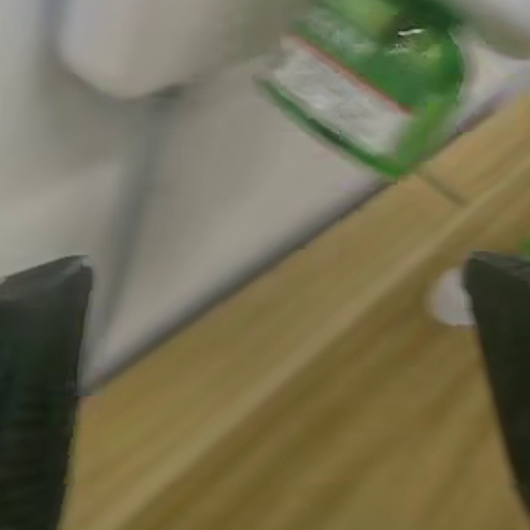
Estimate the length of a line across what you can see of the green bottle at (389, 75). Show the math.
Real size ≈ 4.3 cm
Edges: (301, 17), (453, 117)
Size in the image = √((453 - 301)² + (117 - 17)²) = 182 px
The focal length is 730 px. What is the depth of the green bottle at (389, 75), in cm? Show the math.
Distance = focal length · real size / size in the image = 730 · 4.3 / 182 = 17.2 cm
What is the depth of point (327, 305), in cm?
40.6
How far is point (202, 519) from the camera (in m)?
0.296
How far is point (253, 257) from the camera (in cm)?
42.5
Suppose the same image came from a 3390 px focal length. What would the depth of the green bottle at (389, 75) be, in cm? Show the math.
Distance = focal length · real size / size in the image = 3390 · 4.3 / 182 = 80.1 cm
